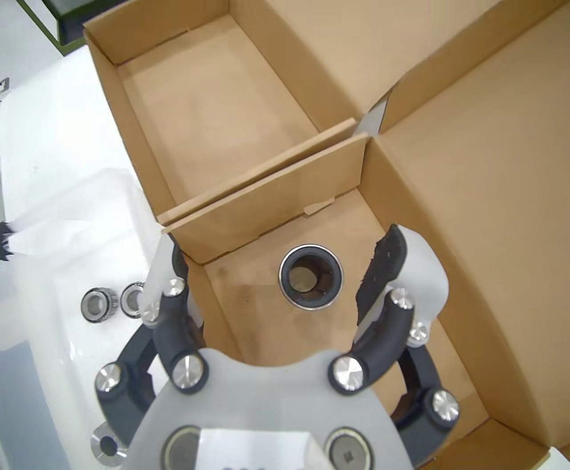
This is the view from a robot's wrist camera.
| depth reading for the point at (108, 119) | 12 inches. |
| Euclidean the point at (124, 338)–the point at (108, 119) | 12 inches. |
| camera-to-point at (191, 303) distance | 3 inches. |
